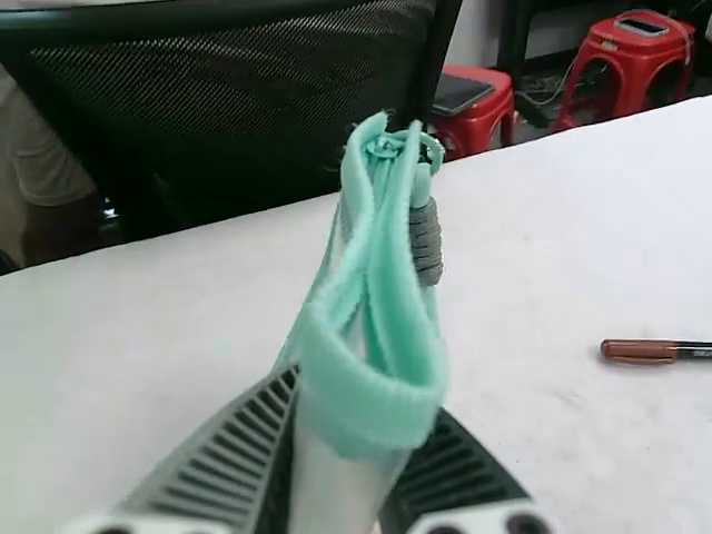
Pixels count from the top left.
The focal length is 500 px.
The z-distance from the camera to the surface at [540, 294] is thirteen inches.
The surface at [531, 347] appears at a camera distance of twelve inches.
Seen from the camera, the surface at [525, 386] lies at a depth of eleven inches.
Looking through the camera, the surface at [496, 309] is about thirteen inches away.
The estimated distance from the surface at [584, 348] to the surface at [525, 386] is two inches.
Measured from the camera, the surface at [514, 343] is twelve inches away.
